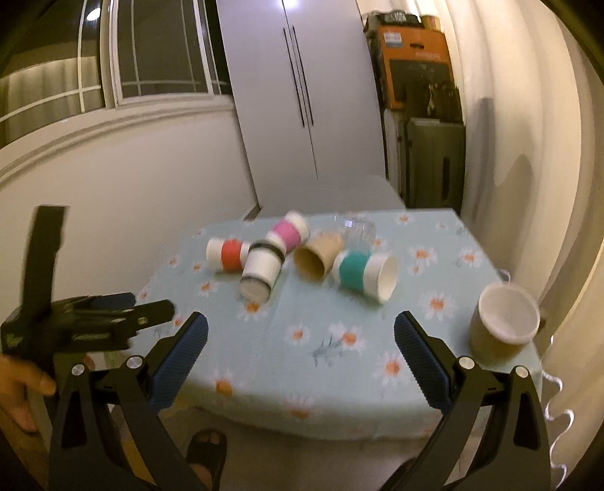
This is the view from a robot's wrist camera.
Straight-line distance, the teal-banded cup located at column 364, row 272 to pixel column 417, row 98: 1077mm.
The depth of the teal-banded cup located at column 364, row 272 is 323mm.
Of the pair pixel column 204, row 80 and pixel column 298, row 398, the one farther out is pixel column 204, row 80.
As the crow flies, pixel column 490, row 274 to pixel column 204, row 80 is 1684mm.
